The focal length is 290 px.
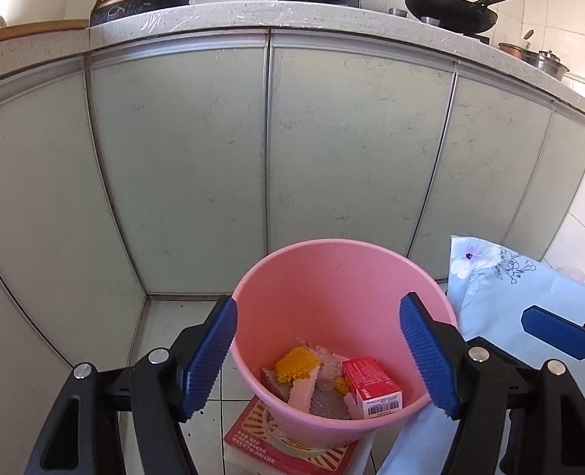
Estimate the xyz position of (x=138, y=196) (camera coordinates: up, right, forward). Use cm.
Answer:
(8.9, -35.3, 58.6)

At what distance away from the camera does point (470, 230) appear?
2.455ft

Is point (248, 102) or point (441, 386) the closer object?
point (441, 386)

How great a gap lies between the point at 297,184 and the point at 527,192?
0.73m

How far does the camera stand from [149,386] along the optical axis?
67 millimetres

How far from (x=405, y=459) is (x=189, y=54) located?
622 mm

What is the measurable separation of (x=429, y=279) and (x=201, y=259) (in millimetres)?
575

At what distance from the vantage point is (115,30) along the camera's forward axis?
351 millimetres

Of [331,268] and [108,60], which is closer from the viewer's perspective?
[331,268]

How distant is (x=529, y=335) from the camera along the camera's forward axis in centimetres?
22.9

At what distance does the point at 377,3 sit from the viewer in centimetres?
76.9

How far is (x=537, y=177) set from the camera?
644 mm

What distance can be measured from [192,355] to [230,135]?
515mm

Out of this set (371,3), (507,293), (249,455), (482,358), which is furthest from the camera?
(371,3)

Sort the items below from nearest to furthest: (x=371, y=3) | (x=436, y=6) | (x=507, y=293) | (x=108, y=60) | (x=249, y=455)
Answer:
(x=507, y=293) → (x=249, y=455) → (x=108, y=60) → (x=436, y=6) → (x=371, y=3)

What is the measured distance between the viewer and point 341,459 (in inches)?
12.50

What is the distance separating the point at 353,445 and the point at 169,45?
721 mm

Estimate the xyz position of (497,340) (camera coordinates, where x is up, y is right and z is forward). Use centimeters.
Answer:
(-11.1, 20.9, 23.0)

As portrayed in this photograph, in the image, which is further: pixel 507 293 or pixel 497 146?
pixel 497 146

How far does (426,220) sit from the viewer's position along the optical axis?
2.318ft

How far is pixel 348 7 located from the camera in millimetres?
378

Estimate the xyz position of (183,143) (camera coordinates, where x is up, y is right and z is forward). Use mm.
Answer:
(184, -223, 529)

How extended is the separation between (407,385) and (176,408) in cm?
31.1
